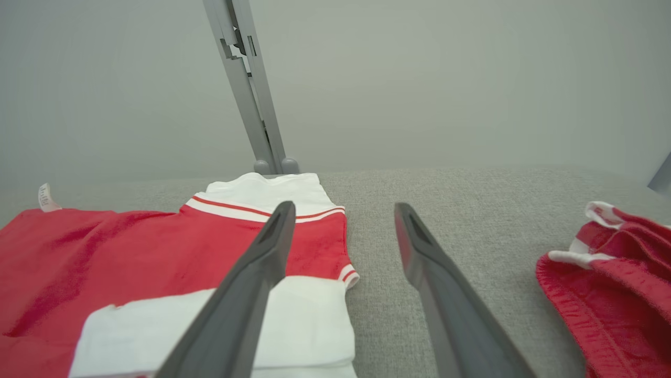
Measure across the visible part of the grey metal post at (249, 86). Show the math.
Actual size ≈ 7.8 cm
Opposite edges: (232, 92), (266, 81)
Apparent size = sqrt((266 - 232)^2 + (92 - 81)^2) = 36 px
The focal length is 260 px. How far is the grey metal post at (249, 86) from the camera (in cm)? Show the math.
Distance = focal length * actual size / apparent size = 260 * 7.8 / 36 = 56.3 cm
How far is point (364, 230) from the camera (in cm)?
22.6
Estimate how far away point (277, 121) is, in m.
0.586
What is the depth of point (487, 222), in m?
0.222
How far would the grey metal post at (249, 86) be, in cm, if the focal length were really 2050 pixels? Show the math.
Distance = focal length * actual size / apparent size = 2050 * 7.8 / 36 = 444.2 cm
